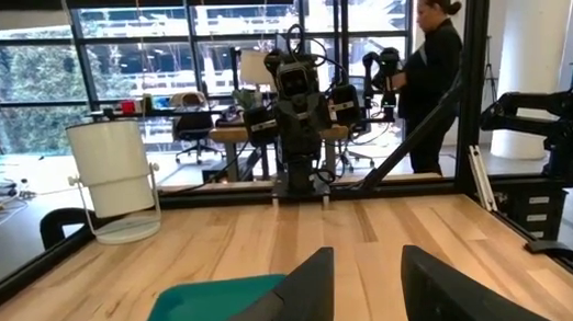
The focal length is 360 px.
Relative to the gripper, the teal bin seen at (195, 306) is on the left.
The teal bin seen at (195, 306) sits 34.6 centimetres from the camera.
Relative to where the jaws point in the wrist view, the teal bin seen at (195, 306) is 15.9 centimetres down.
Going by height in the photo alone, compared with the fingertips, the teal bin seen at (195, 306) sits lower.
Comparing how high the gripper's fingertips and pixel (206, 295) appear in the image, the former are higher.
